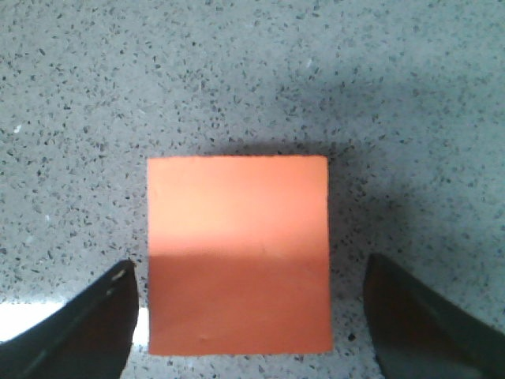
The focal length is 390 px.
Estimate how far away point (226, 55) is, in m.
0.19
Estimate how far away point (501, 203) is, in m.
0.19
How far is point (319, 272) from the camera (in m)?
0.12
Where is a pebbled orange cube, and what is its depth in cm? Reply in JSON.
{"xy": [239, 249], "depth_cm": 12.4}
